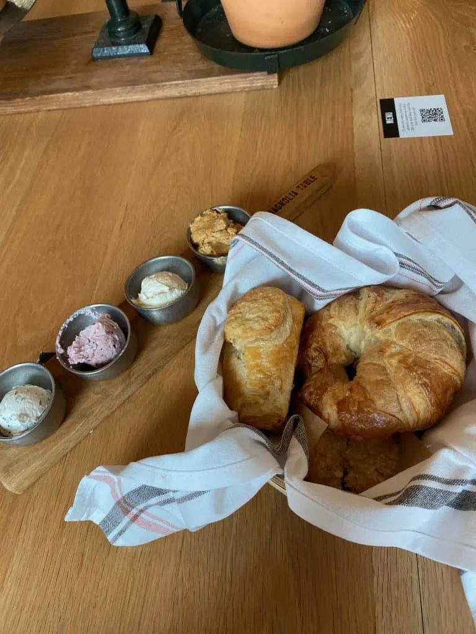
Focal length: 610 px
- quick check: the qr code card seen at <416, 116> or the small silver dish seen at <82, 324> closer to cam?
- The small silver dish
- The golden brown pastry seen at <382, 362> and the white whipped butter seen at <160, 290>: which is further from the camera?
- The white whipped butter
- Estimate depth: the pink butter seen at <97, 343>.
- Approx. 54 cm
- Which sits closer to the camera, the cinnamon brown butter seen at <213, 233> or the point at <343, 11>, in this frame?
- The cinnamon brown butter seen at <213, 233>
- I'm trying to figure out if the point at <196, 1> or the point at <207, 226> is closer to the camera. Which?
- The point at <207, 226>
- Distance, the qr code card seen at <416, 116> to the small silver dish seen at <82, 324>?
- Approx. 45 cm
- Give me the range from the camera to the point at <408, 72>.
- Approx. 75 cm
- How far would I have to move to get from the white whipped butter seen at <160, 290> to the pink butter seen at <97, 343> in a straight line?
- Approx. 7 cm
